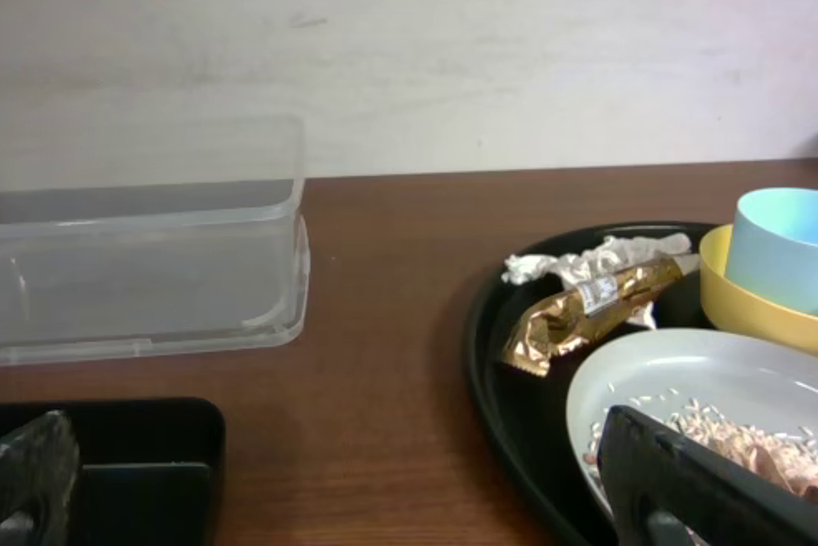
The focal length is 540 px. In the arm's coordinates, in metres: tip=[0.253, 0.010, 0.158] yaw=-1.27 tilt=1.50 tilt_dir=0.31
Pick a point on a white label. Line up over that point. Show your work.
White label: at (598, 291)
Where the gripper would land: below the picture
Offset right in the picture ≈ 0.160 m
Offset up in the picture ≈ 0.227 m
Picture right, in the arm's axes = (cos(yaw), sin(yaw)) = (cos(-1.27), sin(-1.27)) = (0.296, -0.955)
Picture up, in the arm's axes = (-sin(yaw), cos(yaw)) = (0.955, 0.296)
Move = offset right · picture right + offset up · picture up = 0.160 · (0.296, -0.955) + 0.227 · (0.955, 0.296) = (0.264, -0.086) m
Goal = tip + move = (0.253, 0.010) + (0.264, -0.086) = (0.517, -0.076) m
Length of the move = √(0.264² + (-0.086)²) = 0.278 m
Already lined up (within 0.02 m)? 0.278 ≥ 0.02, so no
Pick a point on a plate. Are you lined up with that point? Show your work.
Plate: at (775, 389)
Where the gripper would land: below the picture
Offset right in the picture ≈ 0.240 m
Offset up in the picture ≈ 0.160 m
Picture right, in the arm's axes = (cos(yaw), sin(yaw)) = (cos(-1.27), sin(-1.27)) = (0.296, -0.955)
Picture up, in the arm's axes = (-sin(yaw), cos(yaw)) = (0.955, 0.296)
Move = offset right · picture right + offset up · picture up = 0.240 · (0.296, -0.955) + 0.160 · (0.955, 0.296) = (0.224, -0.182) m
Goal = tip + move = (0.253, 0.010) + (0.224, -0.182) = (0.477, -0.172) m
Length of the move = √(0.224² + (-0.182)²) = 0.289 m
Lined up (within 0.02 m)? 0.289 ≥ 0.02, so no
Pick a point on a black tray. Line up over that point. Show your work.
Black tray: at (151, 440)
Where the gripper would land: below the picture
Offset right in the picture ≈ -0.108 m
Offset up in the picture ≈ 0.129 m
Picture right, in the arm's axes = (cos(yaw), sin(yaw)) = (cos(-1.27), sin(-1.27)) = (0.296, -0.955)
Picture up, in the arm's axes = (-sin(yaw), cos(yaw)) = (0.955, 0.296)
Move = offset right · picture right + offset up · picture up = -0.108 · (0.296, -0.955) + 0.129 · (0.955, 0.296) = (0.091, 0.141) m
Goal = tip + move = (0.253, 0.010) + (0.091, 0.141) = (0.344, 0.151) m
Length of the move = √(0.091² + 0.141²) = 0.168 m
Already lined up (within 0.02 m)? 0.168 ≥ 0.02, so no
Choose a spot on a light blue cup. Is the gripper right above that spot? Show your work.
Light blue cup: at (800, 248)
Where the gripper would land: below the picture
Offset right in the picture ≈ 0.251 m
Offset up in the picture ≈ 0.193 m
Picture right, in the arm's axes = (cos(yaw), sin(yaw)) = (cos(-1.27), sin(-1.27)) = (0.296, -0.955)
Picture up, in the arm's axes = (-sin(yaw), cos(yaw)) = (0.955, 0.296)
Move = offset right · picture right + offset up · picture up = 0.251 · (0.296, -0.955) + 0.193 · (0.955, 0.296) = (0.259, -0.183) m
Goal = tip + move = (0.253, 0.010) + (0.259, -0.183) = (0.512, -0.173) m
Length of the move = √(0.259² + (-0.183)²) = 0.317 m
Lined up (within 0.02 m)? 0.317 ≥ 0.02, so no
